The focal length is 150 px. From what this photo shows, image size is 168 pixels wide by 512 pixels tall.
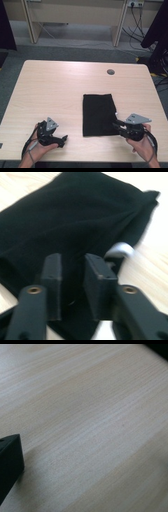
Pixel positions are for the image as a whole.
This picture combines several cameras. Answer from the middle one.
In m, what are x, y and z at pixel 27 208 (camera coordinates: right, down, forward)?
(-0.079, -0.067, 0.204)

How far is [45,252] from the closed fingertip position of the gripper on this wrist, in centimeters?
6.4

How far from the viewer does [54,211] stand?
8.21 inches

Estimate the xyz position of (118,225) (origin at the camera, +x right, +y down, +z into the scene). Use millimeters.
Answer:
(42, -38, 197)

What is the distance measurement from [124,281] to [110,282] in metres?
0.105

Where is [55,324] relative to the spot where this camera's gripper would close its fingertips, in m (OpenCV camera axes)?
(-0.013, 0.048, 0.008)

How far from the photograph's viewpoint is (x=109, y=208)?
221mm

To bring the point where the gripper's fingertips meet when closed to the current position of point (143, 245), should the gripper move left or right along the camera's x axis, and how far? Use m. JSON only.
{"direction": "right", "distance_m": 0.085}

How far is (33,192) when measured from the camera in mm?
229

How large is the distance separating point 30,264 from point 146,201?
0.191 meters

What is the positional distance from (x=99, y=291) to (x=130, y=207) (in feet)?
0.588

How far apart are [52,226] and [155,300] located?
0.143m

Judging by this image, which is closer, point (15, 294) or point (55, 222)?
point (15, 294)

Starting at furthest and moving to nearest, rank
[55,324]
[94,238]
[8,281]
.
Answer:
[94,238] > [8,281] > [55,324]

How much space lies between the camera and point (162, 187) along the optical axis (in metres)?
0.299

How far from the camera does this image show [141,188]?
0.287 meters

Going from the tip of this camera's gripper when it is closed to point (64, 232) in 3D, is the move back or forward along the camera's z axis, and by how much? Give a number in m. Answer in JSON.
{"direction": "forward", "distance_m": 0.063}

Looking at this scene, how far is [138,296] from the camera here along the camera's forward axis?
0.071m

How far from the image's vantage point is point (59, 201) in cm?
21.7

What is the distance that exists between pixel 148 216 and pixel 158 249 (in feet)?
0.172

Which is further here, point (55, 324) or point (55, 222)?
point (55, 222)

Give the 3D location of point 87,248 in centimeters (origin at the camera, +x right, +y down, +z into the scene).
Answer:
(0.3, -0.8, 17.3)

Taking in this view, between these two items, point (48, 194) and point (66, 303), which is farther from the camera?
point (48, 194)

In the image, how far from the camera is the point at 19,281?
0.469 ft

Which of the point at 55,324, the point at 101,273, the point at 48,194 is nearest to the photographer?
the point at 101,273

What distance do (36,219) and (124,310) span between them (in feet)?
0.558

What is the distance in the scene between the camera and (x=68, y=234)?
17.4 centimetres
